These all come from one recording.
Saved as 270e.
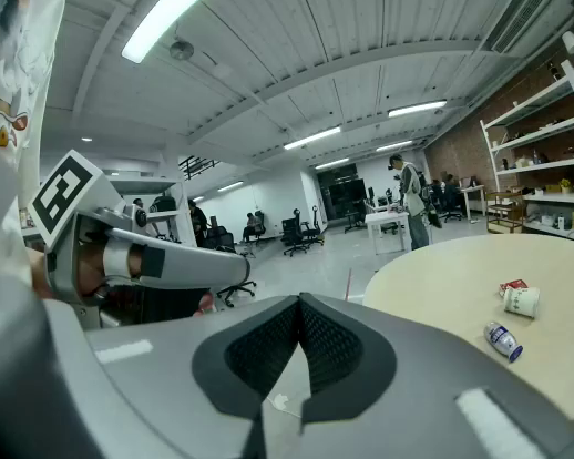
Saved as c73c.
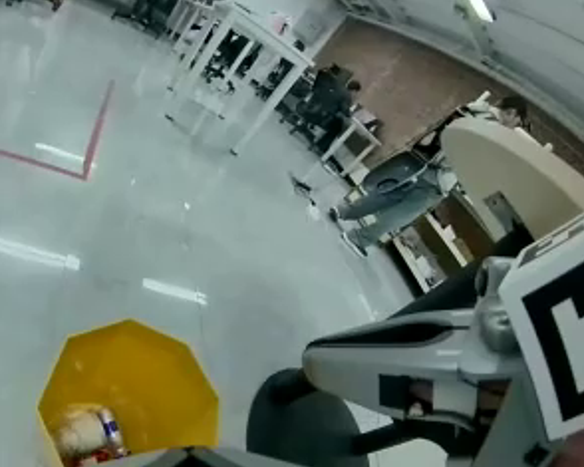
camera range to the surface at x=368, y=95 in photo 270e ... 2.4 m
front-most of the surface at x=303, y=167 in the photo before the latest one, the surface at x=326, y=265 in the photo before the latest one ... the surface at x=326, y=265 in the photo before the latest one
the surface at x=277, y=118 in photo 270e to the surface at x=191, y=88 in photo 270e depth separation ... 1.2 m
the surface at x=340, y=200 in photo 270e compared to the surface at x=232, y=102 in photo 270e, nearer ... the surface at x=232, y=102 in photo 270e
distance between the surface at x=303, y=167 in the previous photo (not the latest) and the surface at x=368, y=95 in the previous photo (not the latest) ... 3.0 m
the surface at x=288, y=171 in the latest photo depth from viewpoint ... 2.9 m
